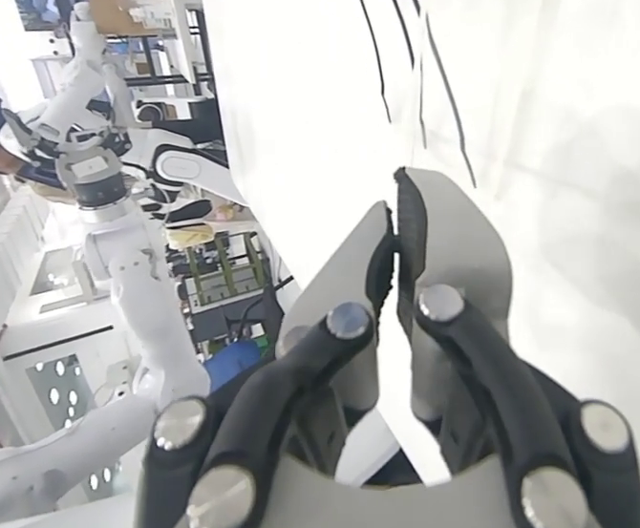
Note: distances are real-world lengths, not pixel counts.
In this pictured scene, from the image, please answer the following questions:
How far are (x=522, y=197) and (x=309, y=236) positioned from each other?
0.35 metres

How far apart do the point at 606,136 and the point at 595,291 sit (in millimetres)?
50

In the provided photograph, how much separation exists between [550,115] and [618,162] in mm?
28

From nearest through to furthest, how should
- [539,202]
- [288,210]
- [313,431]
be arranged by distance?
[313,431], [539,202], [288,210]

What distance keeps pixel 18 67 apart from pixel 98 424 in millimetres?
4912

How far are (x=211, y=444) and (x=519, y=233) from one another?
11.9 cm

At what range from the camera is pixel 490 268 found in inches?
3.66

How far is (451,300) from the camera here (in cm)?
8.4

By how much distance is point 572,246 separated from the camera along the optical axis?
123 mm

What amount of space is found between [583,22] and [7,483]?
0.85 meters

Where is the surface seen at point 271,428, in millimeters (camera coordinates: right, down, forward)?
(-6, 25, 75)

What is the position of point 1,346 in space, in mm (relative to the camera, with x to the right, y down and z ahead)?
(-2748, 656, 4880)

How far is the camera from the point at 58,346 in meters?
4.95

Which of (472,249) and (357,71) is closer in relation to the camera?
(472,249)

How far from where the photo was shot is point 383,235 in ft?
0.37

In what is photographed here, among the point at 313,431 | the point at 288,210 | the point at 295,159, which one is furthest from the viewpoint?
the point at 288,210

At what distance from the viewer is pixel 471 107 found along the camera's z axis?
0.15 metres

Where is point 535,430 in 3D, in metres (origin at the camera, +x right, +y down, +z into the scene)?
(0.034, 0.026, 0.064)

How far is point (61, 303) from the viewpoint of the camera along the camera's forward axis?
5.21 meters

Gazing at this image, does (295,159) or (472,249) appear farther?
(295,159)

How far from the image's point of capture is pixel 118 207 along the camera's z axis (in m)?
0.73

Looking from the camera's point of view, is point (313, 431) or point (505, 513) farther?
point (313, 431)

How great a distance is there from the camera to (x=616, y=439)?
6.3 centimetres
